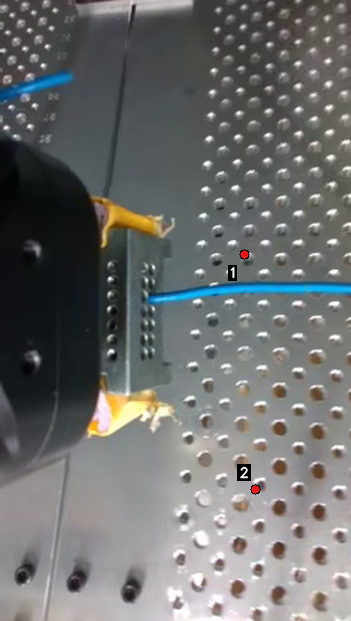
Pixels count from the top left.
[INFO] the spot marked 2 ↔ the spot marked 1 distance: 13.8 cm
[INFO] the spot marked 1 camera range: 27.7 cm
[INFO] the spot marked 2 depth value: 23.6 cm
